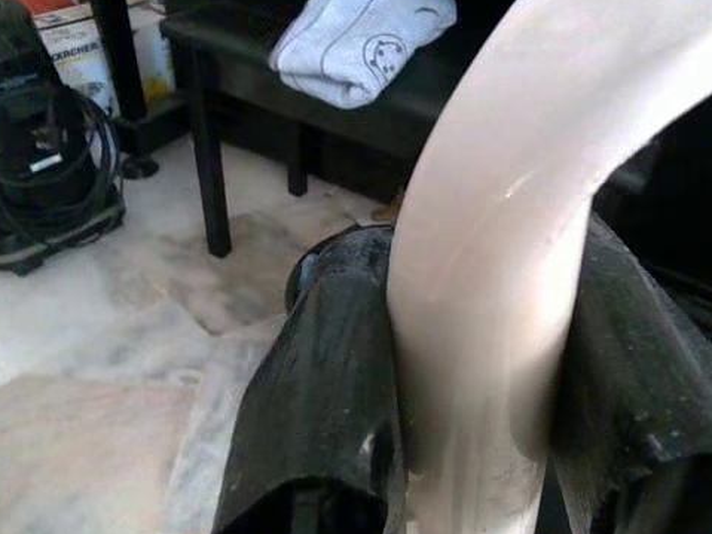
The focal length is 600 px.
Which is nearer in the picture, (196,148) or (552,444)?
(552,444)

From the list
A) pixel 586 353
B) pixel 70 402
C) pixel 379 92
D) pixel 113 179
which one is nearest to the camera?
pixel 586 353

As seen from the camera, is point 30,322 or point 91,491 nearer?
point 91,491

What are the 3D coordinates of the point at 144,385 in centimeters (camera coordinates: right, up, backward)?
(-32.4, -18.3, -96.4)

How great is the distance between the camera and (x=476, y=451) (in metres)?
0.073

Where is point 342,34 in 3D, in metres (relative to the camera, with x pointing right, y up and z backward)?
(-0.015, 0.290, -0.753)

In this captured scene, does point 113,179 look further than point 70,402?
Yes

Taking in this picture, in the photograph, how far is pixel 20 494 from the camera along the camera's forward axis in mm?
842

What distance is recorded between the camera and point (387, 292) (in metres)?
0.069

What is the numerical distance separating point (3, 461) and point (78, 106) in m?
0.567

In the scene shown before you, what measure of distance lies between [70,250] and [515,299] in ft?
4.135

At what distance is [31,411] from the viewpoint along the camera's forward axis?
92.9 cm

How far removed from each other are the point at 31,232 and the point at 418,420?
1.144 m

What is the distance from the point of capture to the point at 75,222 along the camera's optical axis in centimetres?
111.6

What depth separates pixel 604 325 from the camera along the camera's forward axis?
0.060m

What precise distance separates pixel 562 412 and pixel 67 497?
0.920m

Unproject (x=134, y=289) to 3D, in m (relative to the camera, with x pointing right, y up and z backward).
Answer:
(-0.395, -0.039, -1.117)

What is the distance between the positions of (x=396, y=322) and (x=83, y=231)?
1179mm

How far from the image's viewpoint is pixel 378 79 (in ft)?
2.402

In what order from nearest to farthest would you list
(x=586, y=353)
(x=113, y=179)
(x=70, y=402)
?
(x=586, y=353)
(x=70, y=402)
(x=113, y=179)

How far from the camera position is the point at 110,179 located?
1.150 metres

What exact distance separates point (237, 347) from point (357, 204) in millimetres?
453

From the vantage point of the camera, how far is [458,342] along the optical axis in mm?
62
